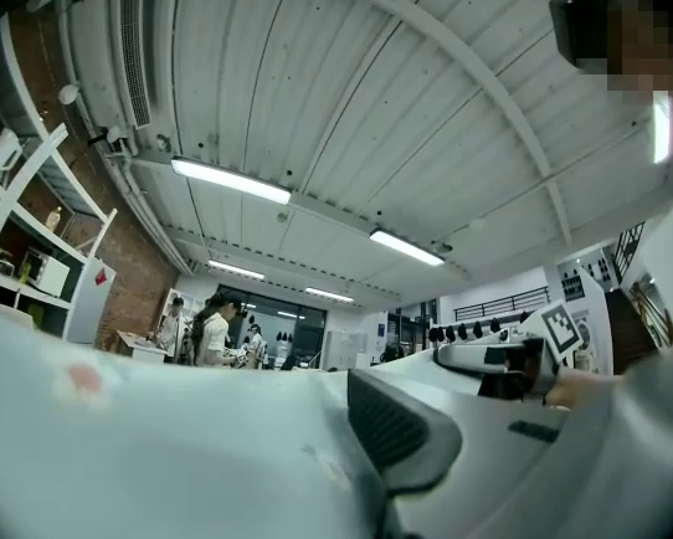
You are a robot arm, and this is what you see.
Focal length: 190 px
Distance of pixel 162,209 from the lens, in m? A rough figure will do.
2.46 metres.
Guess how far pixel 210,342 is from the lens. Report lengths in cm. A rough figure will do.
106 centimetres.
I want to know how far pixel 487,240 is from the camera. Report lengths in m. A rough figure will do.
2.39 metres.
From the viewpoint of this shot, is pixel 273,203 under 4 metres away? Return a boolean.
True
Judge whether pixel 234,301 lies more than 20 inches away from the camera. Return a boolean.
True
